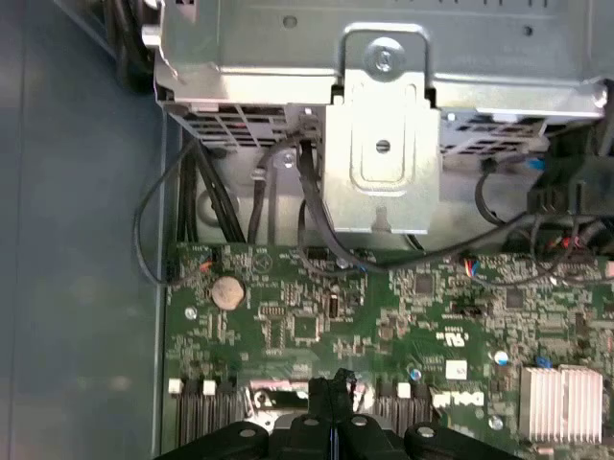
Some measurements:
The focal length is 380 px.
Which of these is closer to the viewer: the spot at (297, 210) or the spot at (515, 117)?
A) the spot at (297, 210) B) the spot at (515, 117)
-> B)
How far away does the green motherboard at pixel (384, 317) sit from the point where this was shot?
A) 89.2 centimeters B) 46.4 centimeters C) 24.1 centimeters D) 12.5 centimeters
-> C)
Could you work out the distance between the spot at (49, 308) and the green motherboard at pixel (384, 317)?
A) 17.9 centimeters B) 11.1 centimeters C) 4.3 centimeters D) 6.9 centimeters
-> A)
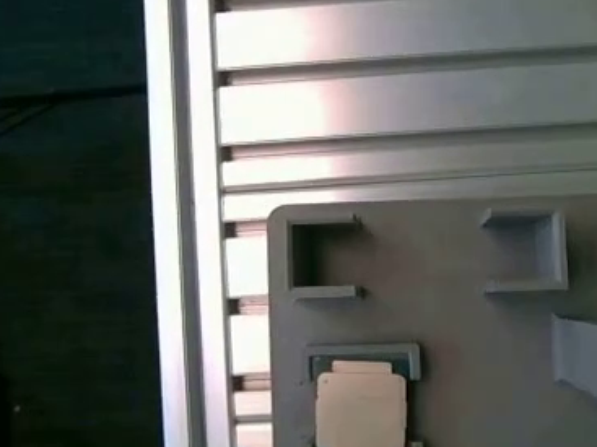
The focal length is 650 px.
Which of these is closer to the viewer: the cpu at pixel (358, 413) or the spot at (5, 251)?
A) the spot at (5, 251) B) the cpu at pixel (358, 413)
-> B)
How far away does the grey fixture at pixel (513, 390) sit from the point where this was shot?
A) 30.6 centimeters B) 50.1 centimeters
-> A)
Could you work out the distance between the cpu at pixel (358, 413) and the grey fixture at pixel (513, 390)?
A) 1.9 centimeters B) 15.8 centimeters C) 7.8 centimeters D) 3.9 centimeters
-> C)
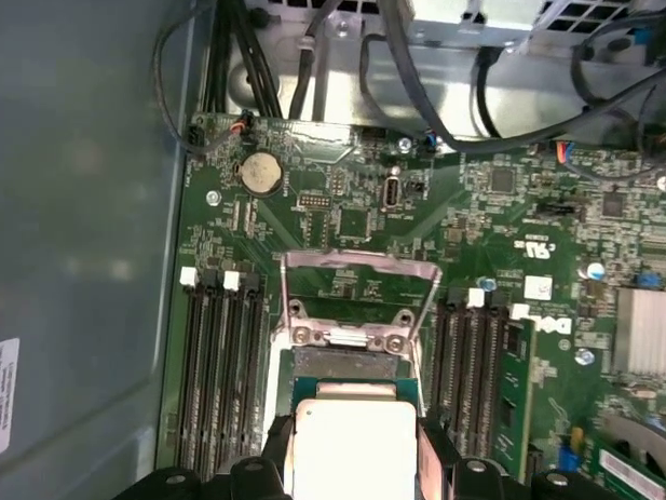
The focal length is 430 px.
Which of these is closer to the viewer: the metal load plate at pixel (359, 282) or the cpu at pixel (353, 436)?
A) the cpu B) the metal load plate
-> A)
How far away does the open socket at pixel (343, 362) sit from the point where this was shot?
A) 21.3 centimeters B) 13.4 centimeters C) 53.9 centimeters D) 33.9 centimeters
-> A)
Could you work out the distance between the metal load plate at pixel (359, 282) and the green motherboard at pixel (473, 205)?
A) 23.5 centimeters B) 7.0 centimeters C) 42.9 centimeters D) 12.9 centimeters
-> B)
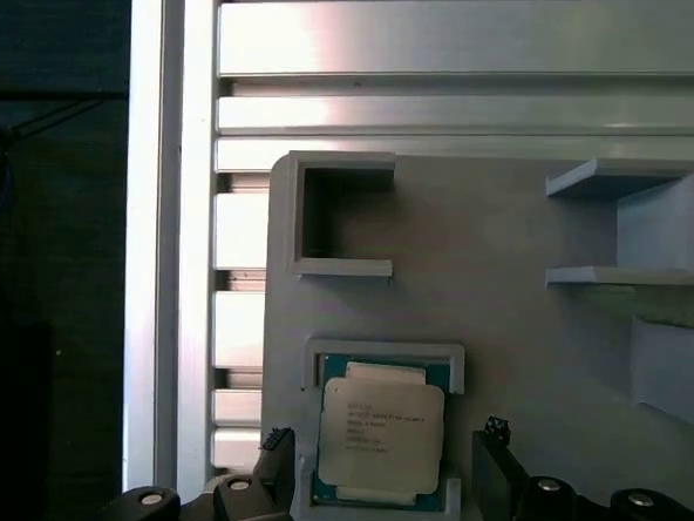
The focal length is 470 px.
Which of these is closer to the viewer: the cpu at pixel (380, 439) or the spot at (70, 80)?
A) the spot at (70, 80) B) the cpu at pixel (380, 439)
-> B)
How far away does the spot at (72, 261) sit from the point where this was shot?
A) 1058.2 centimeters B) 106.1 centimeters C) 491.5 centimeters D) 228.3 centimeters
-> B)
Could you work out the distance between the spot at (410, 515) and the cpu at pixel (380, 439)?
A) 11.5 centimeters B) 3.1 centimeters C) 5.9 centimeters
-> B)
